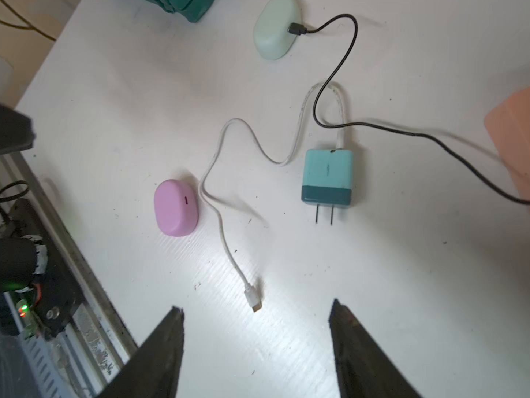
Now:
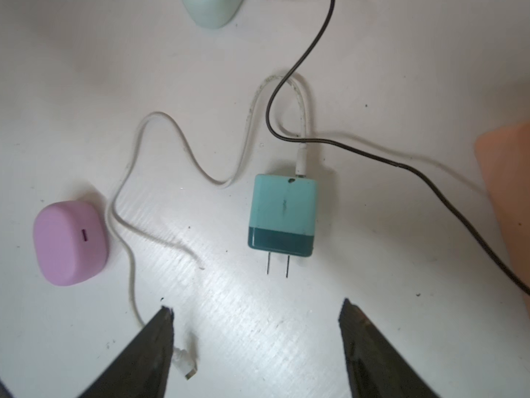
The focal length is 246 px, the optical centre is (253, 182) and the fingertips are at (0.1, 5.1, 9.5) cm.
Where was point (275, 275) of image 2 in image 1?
[323, 229]
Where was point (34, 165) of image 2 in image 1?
[152, 159]
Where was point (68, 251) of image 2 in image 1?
[176, 210]
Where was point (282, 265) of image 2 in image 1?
[327, 221]
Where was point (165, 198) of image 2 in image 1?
[239, 178]
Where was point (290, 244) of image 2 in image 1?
[333, 196]
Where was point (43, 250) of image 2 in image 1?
[160, 210]
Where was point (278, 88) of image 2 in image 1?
[321, 91]
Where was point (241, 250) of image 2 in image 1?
[295, 211]
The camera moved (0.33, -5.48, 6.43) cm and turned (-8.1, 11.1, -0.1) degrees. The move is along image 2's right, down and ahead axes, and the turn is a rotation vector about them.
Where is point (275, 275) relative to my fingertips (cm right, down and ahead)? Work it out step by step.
Match in image 1: (323, 229)
Lens distortion: small
Without the rotation = (323, 229) rotated by (8.1, -11.1, 0.1) degrees = (273, 193)
Shift in y = 193 - 275 = -82 px
Pixels from centre = 193 - 182 = 11 px
Depth = (focal length × move down - pixels from centre × move ahead) / shift = (246 × (-5.48) - 11 × 6.43) / (-82) = (-1348.08 - 70.73) / (-82) = -1418.81 / (-82) = 17.3 cm
Right of the camera ≈ 1.5 cm
Down from the camera ≈ 6.1 cm
From the fingertips = (right, down, depth) - fingertips = (1.5, 6.1, 17.3) - (0.1, 5.1, 9.5) = (1.4, 1.0, 7.8) cm
Between the fingers? no
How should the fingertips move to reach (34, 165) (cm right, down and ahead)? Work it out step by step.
Match in image 1: (152, 159)
Lens distortion: small
Without the rotation = (152, 159) rotated by (8.1, -11.1, 0.1) degrees = (87, 118)
Shift in x = 87 - 34 = 53 px
Pixels from centre = 87 - 253 = -166 px
Depth = (focal length × move right - pixels from centre × move ahead) / shift = (246 × 0.33 - (-166) × 6.43) / 53 = (81.18 - (-1067.38)) / 53 = 1148.56 / 53 = 21.7 cm
Right of the camera = (x - centre x) × depth / focal length = (34 - 253) × 21.7 / 246 = -19.3 cm
Down from the camera = (y - centre y) × depth / focal length = (165 - 182) × 21.7 / 246 = -1.5 cm
From the fingertips = (right, down, depth) - fingertips = (-19.3, -1.5, 21.7) - (0.1, 5.1, 9.5) = (-19.4, -6.6, 12.2) cm
Between the fingers? no
